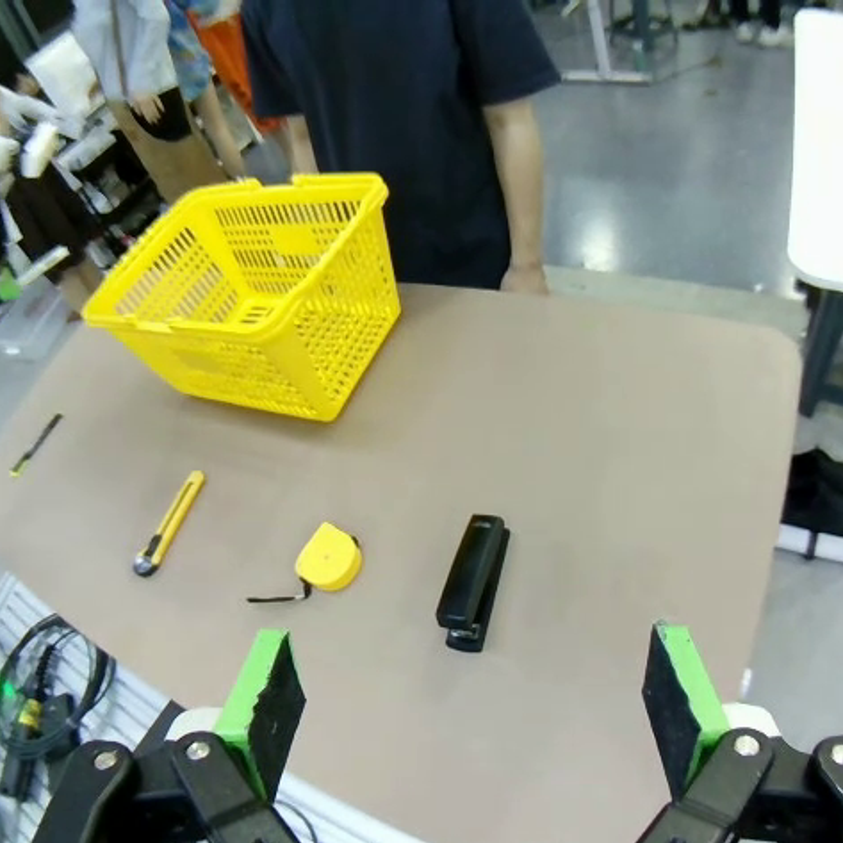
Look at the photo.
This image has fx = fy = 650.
**Question:** Determine which object is narrower in real life: the black stapler or the basket seen at x=257, y=294.
a. the black stapler
b. the basket
**Answer:** a. the black stapler

**Question:** Taking the black stapler as the fixed target, in which direction, right or left, must the basket seen at x=257, y=294 travel within the frame?
a. left
b. right
**Answer:** b. right

**Question:** If the black stapler were slid to the basket seen at x=257, y=294, which way would it move in the image, down or up?
a. down
b. up
**Answer:** b. up

**Question:** Seen from the camera, does the basket seen at x=257, y=294 have to move closer or farther to get over to the black stapler?
a. farther
b. closer
**Answer:** b. closer

